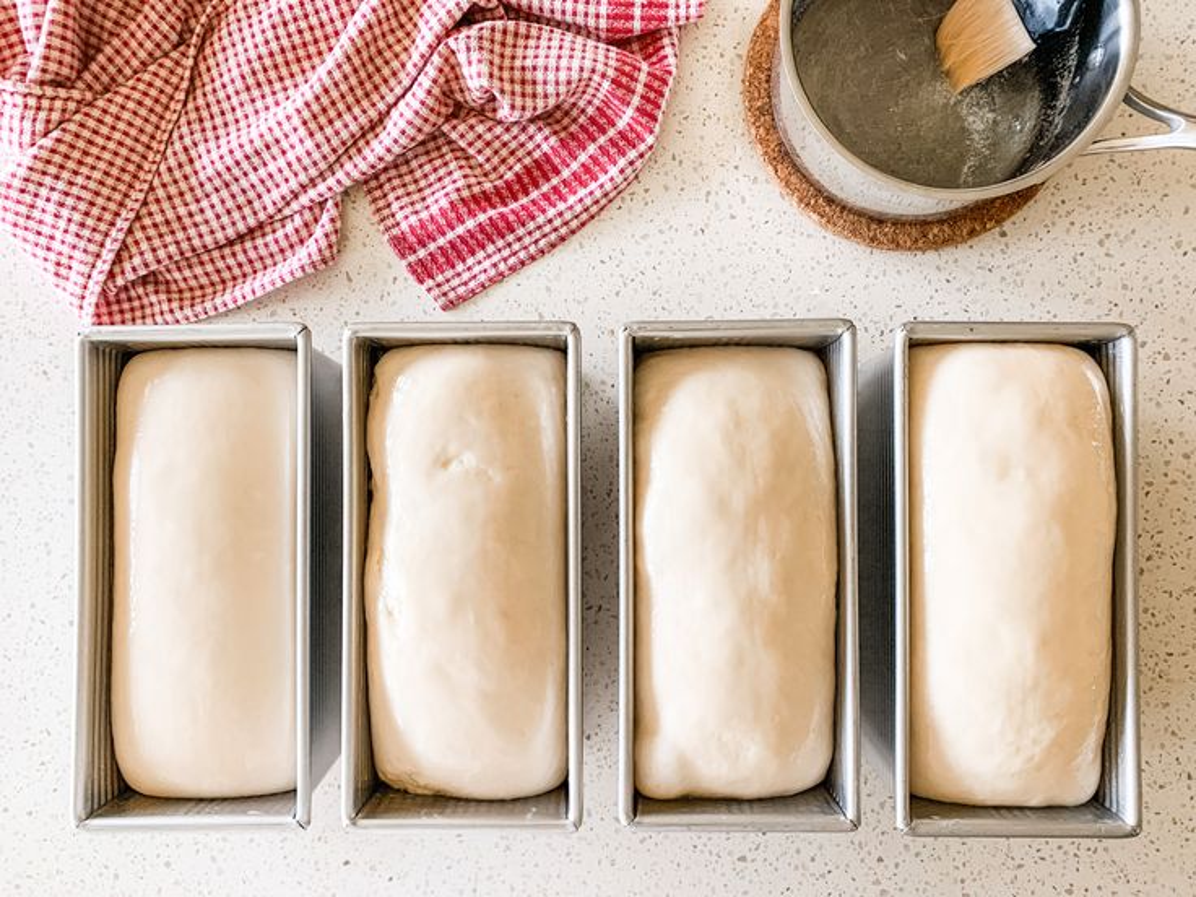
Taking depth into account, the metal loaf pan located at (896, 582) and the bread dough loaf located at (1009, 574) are 0.054m apart.
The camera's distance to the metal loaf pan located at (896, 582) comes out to 0.689m.
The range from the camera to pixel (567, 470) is 0.697m.
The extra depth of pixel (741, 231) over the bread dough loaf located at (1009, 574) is 0.145m.
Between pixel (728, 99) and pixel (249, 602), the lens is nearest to pixel (249, 602).
